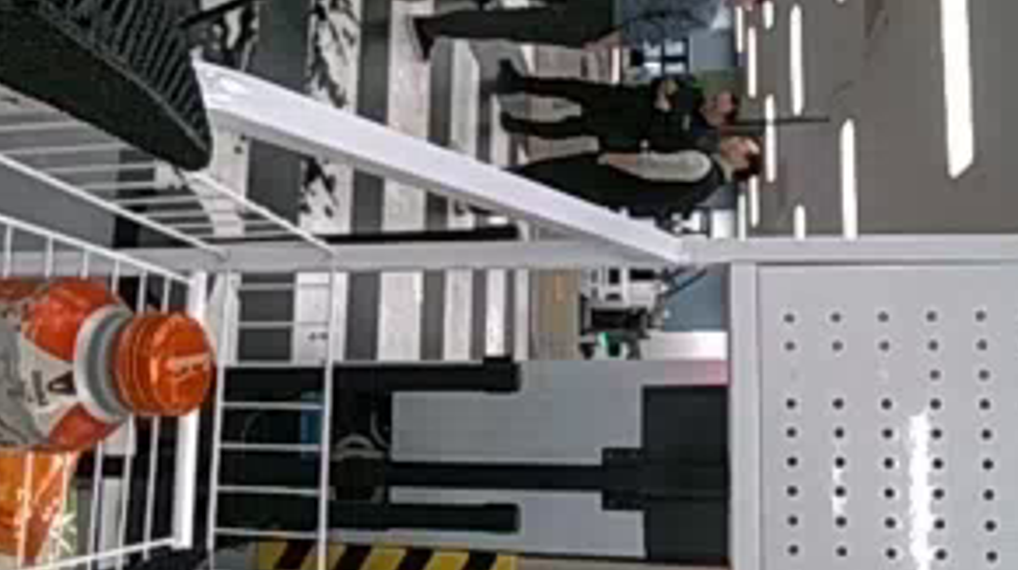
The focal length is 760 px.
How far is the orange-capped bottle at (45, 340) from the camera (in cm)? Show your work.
Actual size ≈ 6.2 cm
Edge pixels: (45, 281), (45, 449)
Size in the image = 449 - 281 = 168 px
Depth = focal length × actual size / size in the image = 760 × 6.2 / 168 = 28.0 cm
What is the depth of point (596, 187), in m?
4.001
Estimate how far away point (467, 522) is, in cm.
167.2
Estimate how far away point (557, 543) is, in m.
2.134
